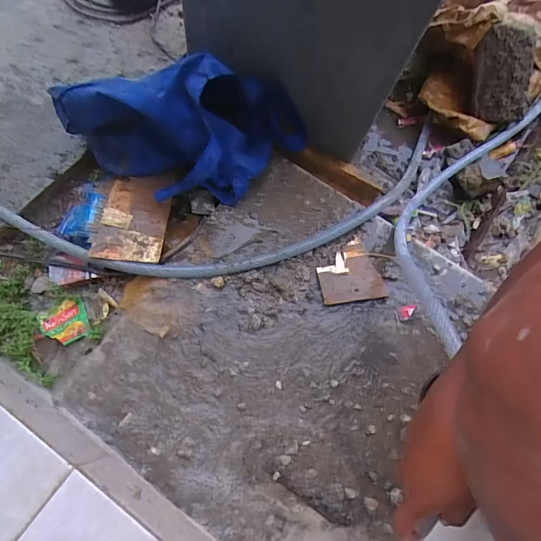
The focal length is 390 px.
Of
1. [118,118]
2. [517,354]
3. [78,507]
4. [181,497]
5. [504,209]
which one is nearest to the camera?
[517,354]

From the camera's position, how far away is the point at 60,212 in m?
0.73

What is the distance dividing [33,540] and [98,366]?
0.24 meters

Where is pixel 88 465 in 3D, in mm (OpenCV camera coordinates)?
(-199, 213, 423)

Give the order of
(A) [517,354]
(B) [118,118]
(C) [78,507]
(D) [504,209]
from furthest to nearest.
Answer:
(D) [504,209] → (B) [118,118] → (C) [78,507] → (A) [517,354]

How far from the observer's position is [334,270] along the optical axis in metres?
0.64

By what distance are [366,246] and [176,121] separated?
1.203ft

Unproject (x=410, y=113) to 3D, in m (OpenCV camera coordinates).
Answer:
(0.343, -0.385, 0.945)

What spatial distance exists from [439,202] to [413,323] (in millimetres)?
330

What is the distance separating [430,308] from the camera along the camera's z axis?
44.9cm

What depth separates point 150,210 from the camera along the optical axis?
0.66m

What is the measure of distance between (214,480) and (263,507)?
0.252ft

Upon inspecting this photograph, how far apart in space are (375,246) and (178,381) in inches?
15.39

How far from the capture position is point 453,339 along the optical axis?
1.331 feet

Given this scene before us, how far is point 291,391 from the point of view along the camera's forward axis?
22.70 inches

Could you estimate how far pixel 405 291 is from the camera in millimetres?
640

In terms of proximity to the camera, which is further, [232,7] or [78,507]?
[232,7]

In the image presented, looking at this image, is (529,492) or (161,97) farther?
(161,97)

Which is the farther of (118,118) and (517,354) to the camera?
(118,118)

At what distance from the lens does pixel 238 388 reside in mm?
576

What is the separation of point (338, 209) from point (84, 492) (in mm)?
544

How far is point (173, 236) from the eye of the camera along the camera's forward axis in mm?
689

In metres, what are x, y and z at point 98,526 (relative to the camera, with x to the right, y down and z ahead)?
(-0.167, 0.249, 0.376)
